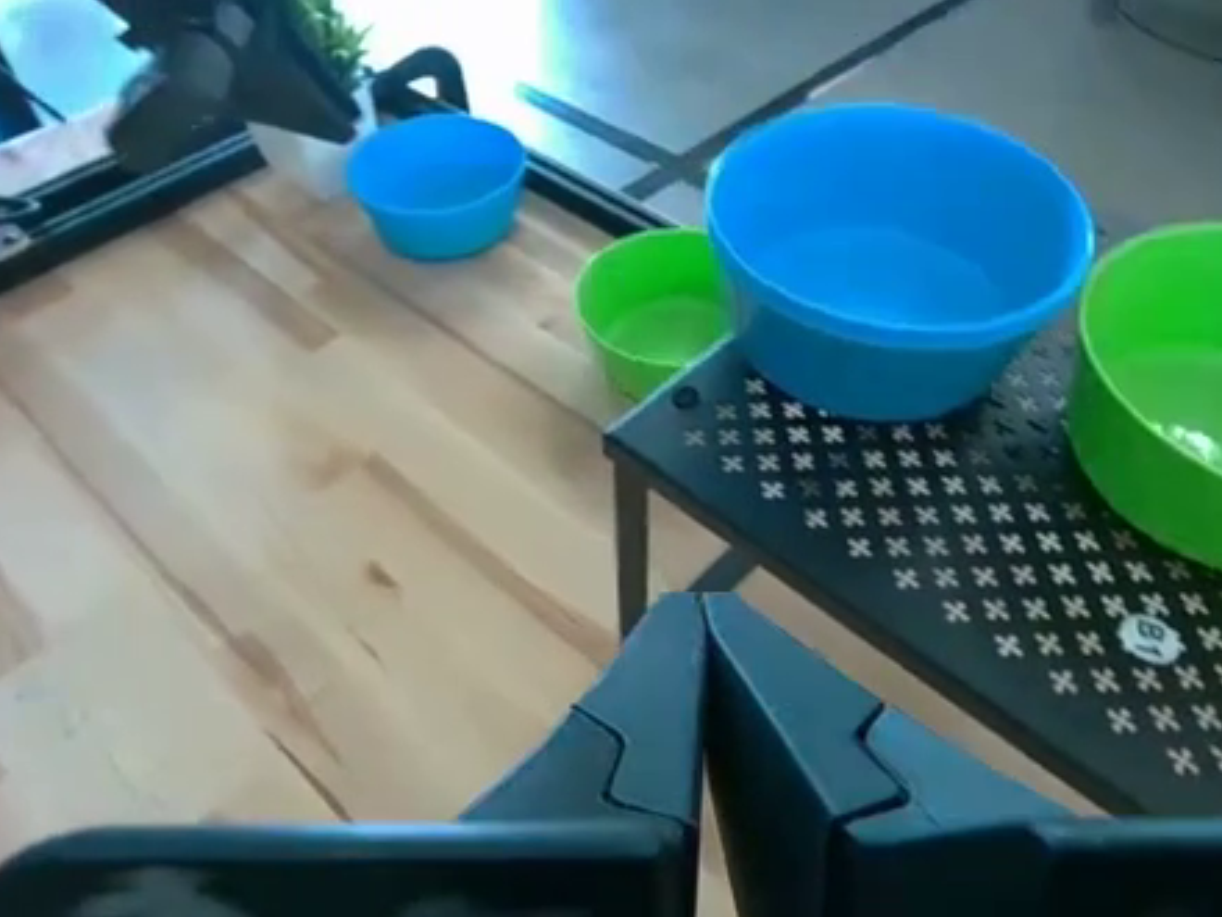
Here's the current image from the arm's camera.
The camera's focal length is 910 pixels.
What is the distance between the black perforated tray at pixel (1212,696) and the blue bowl at pixel (898,226), measured point to point, in inches? Answer: Roughly 7.5 inches in a straight line.
